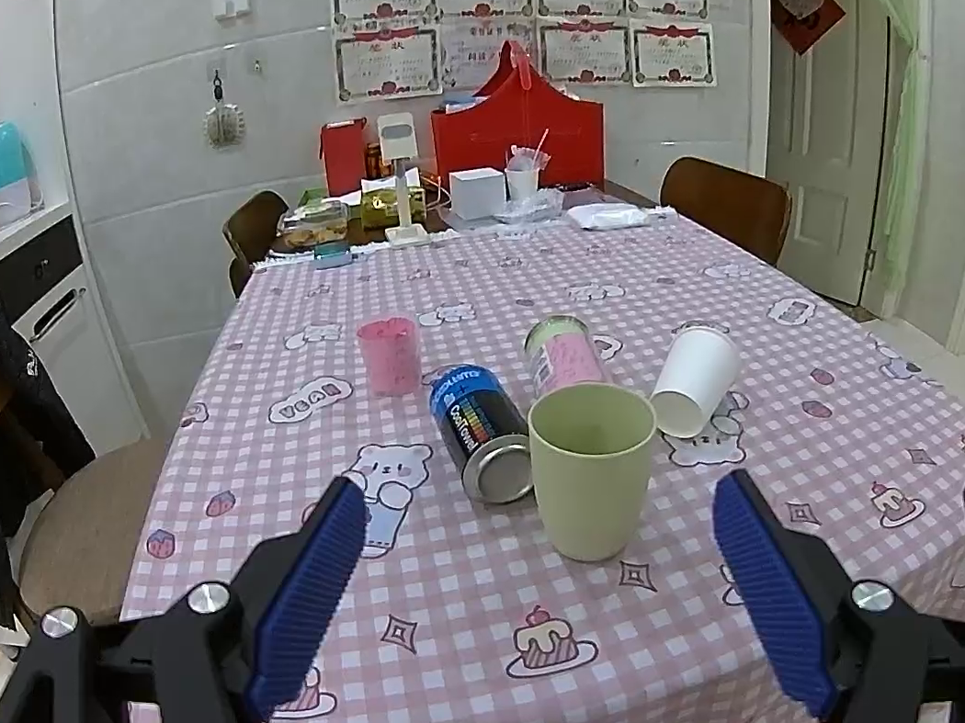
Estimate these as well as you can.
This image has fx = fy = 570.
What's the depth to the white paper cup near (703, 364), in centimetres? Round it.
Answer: Around 49 cm.
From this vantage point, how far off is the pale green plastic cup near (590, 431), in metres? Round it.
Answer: Maybe 0.38 m.
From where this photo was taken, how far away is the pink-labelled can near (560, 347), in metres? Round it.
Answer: Maybe 0.51 m.
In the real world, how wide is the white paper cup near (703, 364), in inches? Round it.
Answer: My estimate is 2 in.
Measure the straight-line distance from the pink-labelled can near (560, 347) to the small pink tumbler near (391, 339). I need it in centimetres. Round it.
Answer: Approximately 16 cm.
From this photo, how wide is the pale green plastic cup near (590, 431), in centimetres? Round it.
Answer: It's about 7 cm across.
